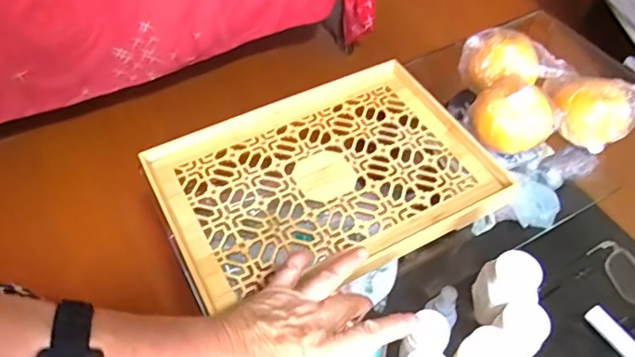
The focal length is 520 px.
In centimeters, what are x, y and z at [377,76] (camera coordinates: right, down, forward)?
(7.4, -12.6, 64.1)

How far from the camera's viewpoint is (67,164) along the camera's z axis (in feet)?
4.13

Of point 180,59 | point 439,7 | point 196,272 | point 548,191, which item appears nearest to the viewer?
point 196,272

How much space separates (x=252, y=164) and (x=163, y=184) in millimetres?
94

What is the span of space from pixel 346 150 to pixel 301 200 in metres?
0.09

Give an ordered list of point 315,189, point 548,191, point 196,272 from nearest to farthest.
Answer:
point 196,272, point 315,189, point 548,191

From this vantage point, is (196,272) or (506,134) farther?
(506,134)

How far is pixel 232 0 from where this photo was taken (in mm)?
1059

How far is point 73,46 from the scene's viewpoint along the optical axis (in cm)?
95.7

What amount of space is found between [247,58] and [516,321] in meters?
1.12

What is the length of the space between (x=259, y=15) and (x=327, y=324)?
880 millimetres

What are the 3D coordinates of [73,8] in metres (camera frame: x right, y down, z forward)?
(-0.424, -0.295, 0.904)

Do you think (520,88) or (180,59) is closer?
(520,88)

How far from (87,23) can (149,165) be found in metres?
0.52

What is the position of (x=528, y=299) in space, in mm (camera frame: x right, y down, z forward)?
(169, 97, 416)

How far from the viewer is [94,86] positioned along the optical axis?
104.0cm

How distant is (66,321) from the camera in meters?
0.31

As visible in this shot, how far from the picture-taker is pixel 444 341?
1.313ft

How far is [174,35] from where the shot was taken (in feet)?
3.42

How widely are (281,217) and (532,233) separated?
450mm

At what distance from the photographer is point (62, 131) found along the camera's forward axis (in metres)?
1.25

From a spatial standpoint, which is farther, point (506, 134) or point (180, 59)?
point (180, 59)

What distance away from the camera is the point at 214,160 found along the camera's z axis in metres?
0.56
